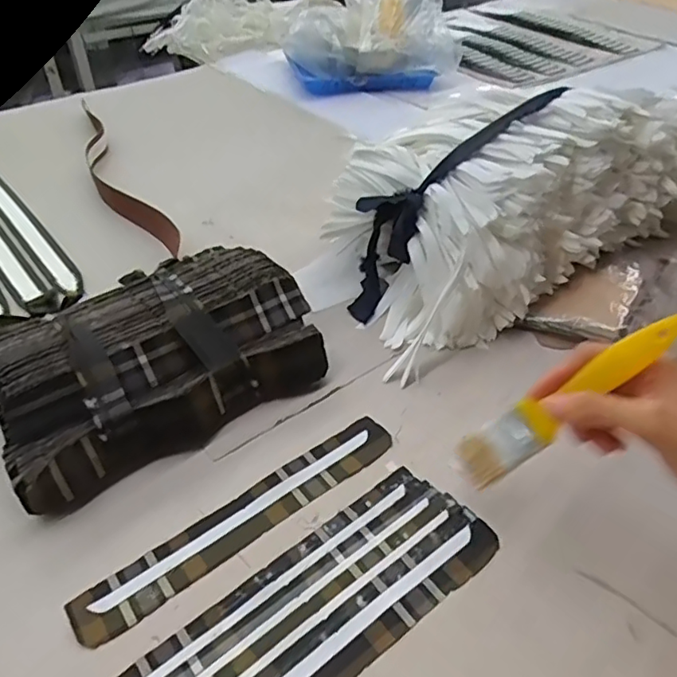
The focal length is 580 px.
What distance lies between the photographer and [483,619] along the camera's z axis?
370 millimetres

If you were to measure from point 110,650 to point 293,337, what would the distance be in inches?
10.79

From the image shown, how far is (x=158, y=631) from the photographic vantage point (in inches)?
14.58

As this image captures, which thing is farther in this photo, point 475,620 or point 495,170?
point 495,170

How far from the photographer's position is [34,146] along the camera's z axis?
3.002 ft

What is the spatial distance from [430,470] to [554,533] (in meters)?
0.100

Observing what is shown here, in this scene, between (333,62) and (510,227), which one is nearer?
(510,227)

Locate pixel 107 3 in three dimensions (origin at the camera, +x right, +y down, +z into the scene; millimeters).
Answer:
(-924, -1343, 2309)

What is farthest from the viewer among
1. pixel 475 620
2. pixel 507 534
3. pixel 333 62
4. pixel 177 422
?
pixel 333 62

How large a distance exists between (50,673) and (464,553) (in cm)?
27.5

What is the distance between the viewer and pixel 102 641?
366 millimetres

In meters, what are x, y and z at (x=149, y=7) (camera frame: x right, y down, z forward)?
(-0.768, -1.343, 2.338)

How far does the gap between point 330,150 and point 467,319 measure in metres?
0.459

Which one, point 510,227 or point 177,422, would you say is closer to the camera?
point 177,422

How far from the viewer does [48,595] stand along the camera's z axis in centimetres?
38.8

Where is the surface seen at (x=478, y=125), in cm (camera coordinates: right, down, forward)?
(15.1, -23.0, 62.2)

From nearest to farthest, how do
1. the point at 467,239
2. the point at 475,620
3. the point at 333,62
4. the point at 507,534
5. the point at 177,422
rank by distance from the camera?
the point at 475,620
the point at 507,534
the point at 177,422
the point at 467,239
the point at 333,62

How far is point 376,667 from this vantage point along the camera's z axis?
0.350m

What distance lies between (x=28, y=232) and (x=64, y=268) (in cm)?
11.2

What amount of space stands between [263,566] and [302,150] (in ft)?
2.336

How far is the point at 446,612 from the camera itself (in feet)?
1.228

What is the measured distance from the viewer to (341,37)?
1.096m

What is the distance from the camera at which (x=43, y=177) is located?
33.47 inches
